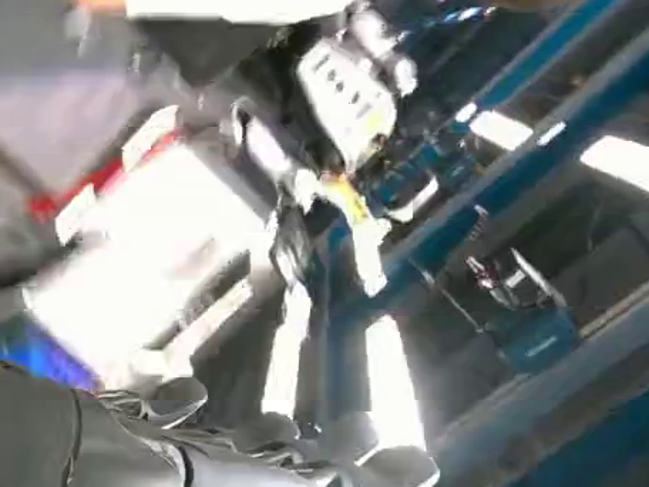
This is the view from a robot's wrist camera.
[request] Can you tell how far the point at column 293, row 60 is from the camera? No need to be exact.
[reply] About 2.0 m
[request] What's the spatial distance between the point at column 4, row 264 and the point at column 628, row 167? No need to be exact.
[reply] About 2.8 m
[request] depth from camera for the point at column 628, row 167
No need to be exact.
[reply] About 3.0 m
[request] does the point at column 555, row 486 exceed 4 m in distance from the camera
(yes/no)
[reply] No
[request] The point at column 507, row 341 to the point at column 293, row 60, how far? No need to be exact.
[reply] About 1.2 m
[request] Work out how far the point at column 4, row 264 is from the camera's viewpoint. No need to be exact.
[reply] About 1.3 m
